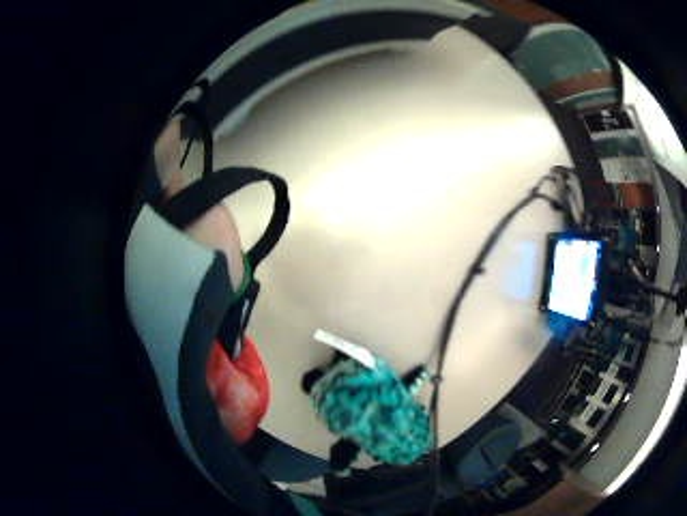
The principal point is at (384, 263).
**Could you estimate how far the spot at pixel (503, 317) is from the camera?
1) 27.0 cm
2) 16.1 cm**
2)

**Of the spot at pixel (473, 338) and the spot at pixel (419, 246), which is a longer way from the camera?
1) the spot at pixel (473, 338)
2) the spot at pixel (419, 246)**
1)

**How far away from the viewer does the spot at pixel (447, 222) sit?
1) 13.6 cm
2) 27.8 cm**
1)

